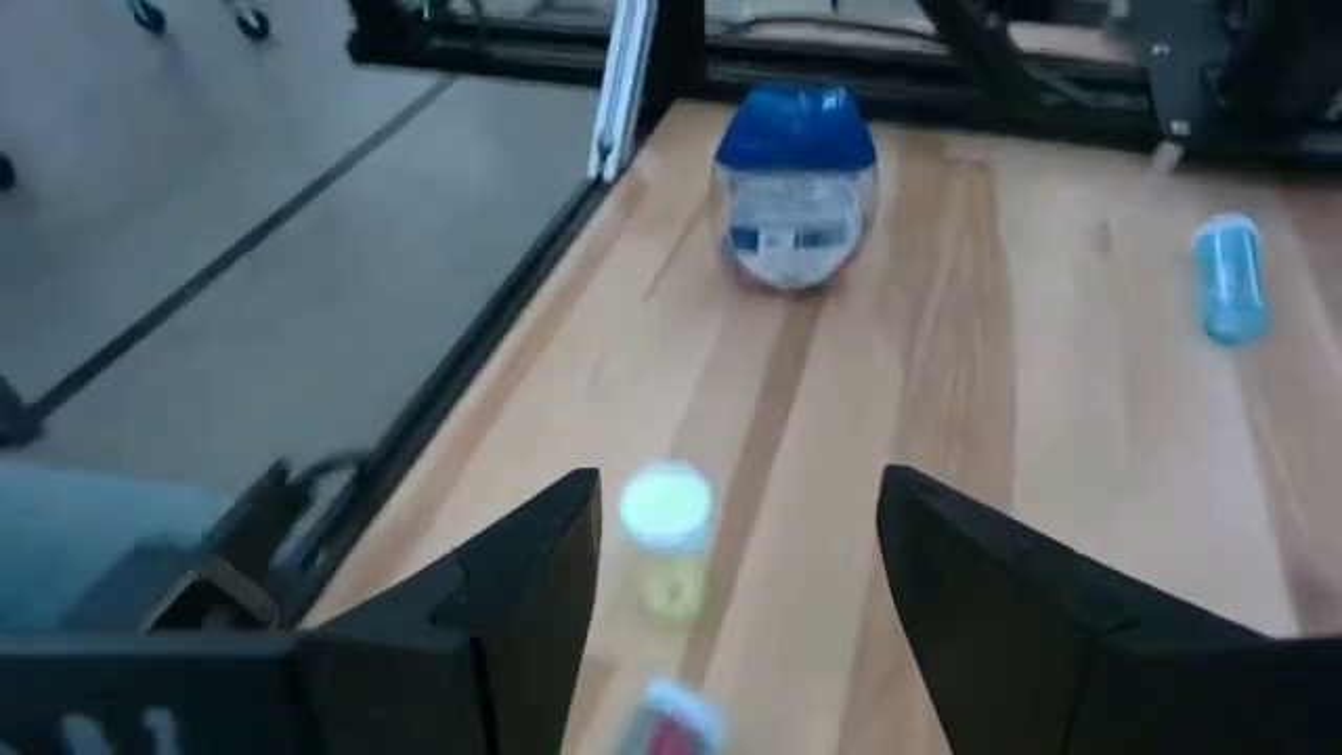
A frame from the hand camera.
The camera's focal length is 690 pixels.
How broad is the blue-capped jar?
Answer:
6.7 cm
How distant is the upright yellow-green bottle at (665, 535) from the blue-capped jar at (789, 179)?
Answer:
17.4 cm
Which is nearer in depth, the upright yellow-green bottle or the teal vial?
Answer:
the upright yellow-green bottle
